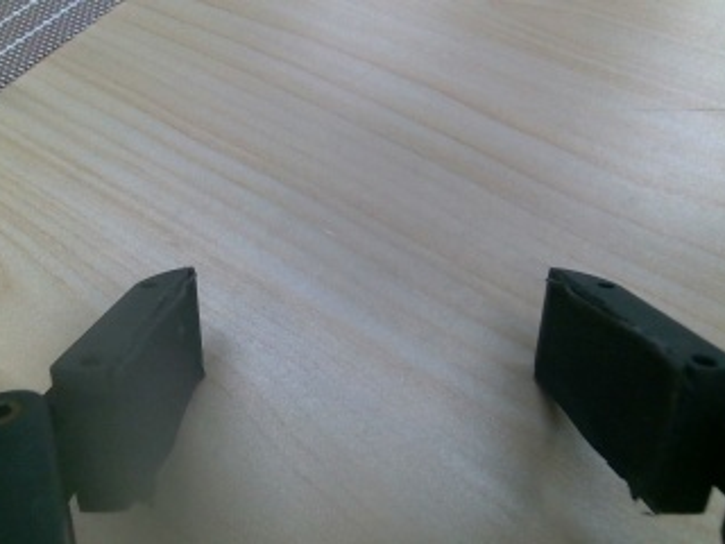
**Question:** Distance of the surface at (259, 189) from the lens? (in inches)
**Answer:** Somewhere near 5.0in.

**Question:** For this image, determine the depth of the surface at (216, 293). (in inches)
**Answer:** Estimated at 4.4in.

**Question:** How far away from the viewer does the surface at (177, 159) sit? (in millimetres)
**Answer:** Around 129mm.

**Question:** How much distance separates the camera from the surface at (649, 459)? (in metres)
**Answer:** 0.070m.

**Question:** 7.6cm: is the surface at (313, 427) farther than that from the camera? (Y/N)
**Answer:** Y.

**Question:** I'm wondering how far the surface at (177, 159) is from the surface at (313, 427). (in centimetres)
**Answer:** About 8.0cm, straight-line.

